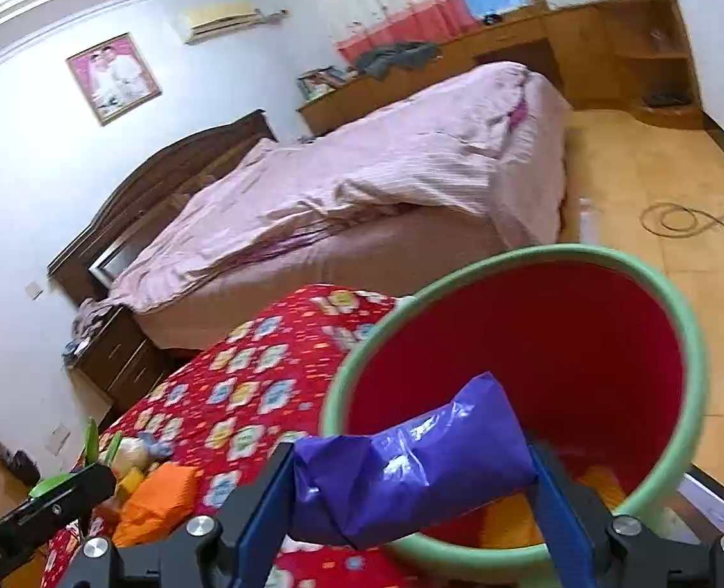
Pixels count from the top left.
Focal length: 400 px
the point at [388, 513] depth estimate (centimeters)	9.3
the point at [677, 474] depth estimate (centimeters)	12.2
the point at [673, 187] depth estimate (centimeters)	118.3
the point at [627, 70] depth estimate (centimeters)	173.6
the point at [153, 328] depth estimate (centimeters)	178.2
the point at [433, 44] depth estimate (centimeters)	262.9
